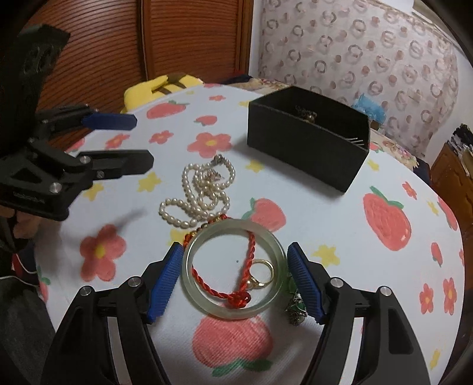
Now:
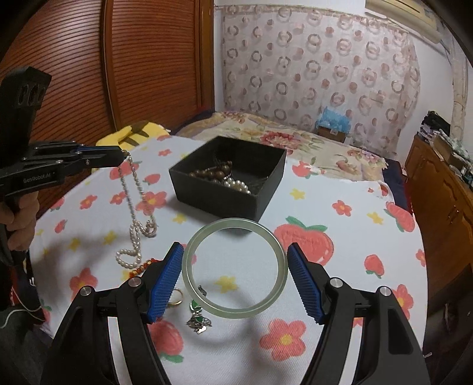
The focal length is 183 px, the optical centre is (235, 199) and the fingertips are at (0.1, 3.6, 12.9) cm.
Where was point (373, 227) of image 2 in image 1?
[432, 216]
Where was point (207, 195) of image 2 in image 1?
[301, 140]
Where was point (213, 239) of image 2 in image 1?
[303, 196]
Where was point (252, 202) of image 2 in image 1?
[362, 157]
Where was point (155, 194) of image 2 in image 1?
[215, 136]
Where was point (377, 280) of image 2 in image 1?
[438, 268]
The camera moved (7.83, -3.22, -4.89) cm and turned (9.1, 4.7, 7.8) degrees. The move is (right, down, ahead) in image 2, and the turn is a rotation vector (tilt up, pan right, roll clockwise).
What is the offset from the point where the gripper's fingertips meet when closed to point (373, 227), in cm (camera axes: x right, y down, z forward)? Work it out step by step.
Match in image 1: (432, 216)
Lens distortion: too large to triangulate
Estimated depth ≈ 22.0 cm
Right of the camera ≈ 21.2 cm
Down from the camera ≈ 4.2 cm
From the fingertips = (right, down, depth) − fingertips = (21.2, 4.2, 22.0) − (0.1, 3.6, 12.9) = (21.1, 0.6, 9.1) cm
Would closing now pinch that exact spot? no
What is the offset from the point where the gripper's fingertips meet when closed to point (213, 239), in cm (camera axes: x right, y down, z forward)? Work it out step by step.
Match in image 1: (303, 196)
Lens distortion: small
Without the rotation = (303, 196) rotated by (-9.1, -4.7, -7.8) degrees = (288, 217)
Shift in x = 288 − 213 = 75 px
Pixels from centre = 288 − 235 = 53 px
Depth = (focal length × move right − pixels from centre × move ahead) ÷ shift = (183 × 7.83 − 53 × (-4.89)) ÷ 75 = (1432.89 − (-259.17)) ÷ 75 = 1692.06 ÷ 75 = 22.6 cm
Right of the camera = (x − centre x) × depth ÷ focal length = (213 − 235) × 22.6 ÷ 183 = -2.7 cm
Down from the camera = (y − centre y) × depth ÷ focal length = (239 − 199) × 22.6 ÷ 183 = 4.9 cm
From the fingertips = (right, down, depth) − fingertips = (-2.7, 4.9, 22.6) − (0.1, 3.6, 12.9) = (-2.8, 1.3, 9.7) cm
Would closing now pinch that exact spot? no
